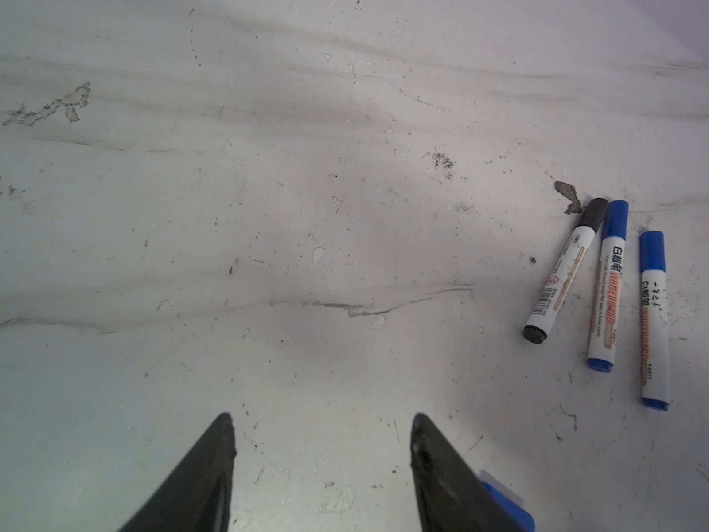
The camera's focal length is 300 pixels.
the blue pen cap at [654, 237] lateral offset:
28.5 centimeters right
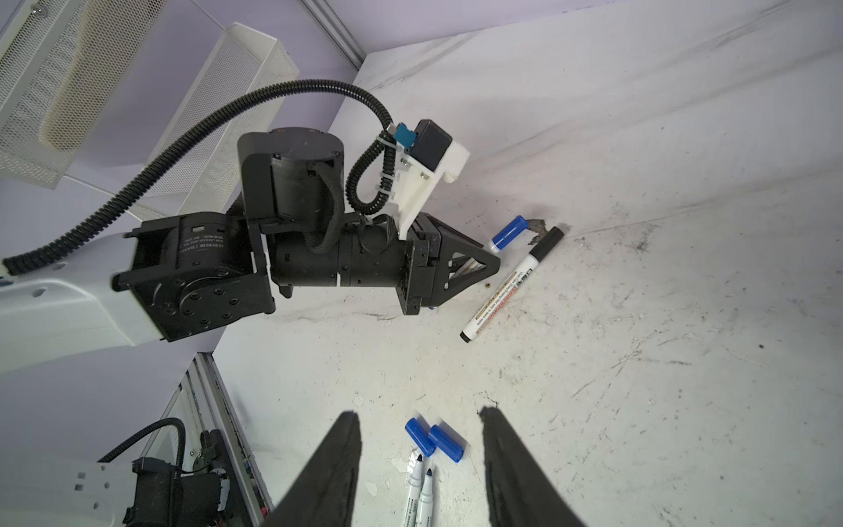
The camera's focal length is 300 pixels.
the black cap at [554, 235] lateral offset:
13.5 centimeters right
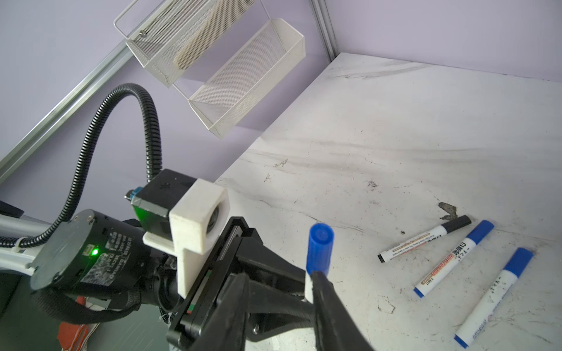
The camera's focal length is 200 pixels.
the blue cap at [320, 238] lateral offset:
2.3 centimeters right
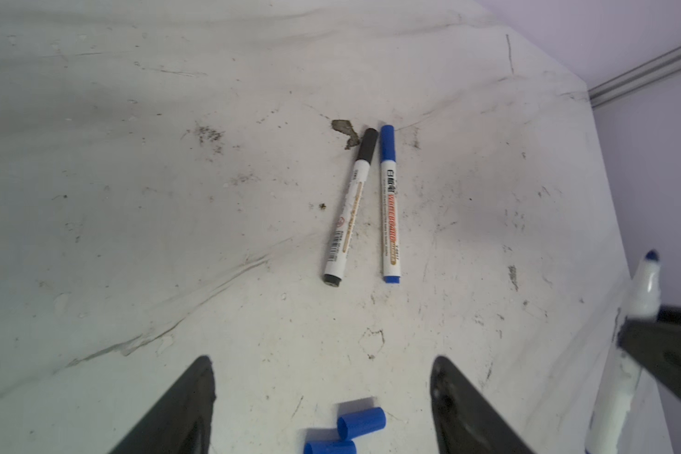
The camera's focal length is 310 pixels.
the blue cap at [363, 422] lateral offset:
2.8 centimeters right
